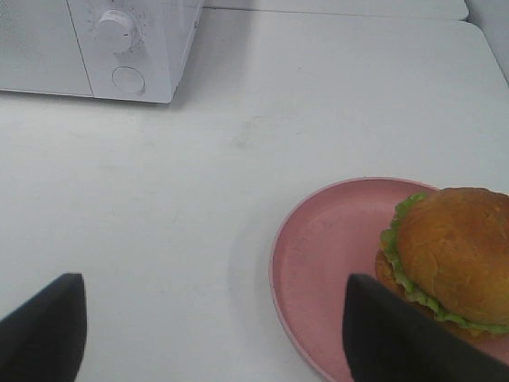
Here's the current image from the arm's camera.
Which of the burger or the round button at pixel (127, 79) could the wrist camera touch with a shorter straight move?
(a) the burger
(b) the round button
(a) the burger
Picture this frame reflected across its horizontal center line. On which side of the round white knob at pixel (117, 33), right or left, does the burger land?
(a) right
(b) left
(a) right
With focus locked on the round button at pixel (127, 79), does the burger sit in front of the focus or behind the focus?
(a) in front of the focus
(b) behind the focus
(a) in front of the focus
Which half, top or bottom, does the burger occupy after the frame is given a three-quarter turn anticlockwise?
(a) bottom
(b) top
(a) bottom
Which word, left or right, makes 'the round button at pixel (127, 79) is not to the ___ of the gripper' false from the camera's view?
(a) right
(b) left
(b) left
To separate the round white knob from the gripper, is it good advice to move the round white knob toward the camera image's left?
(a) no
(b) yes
(b) yes
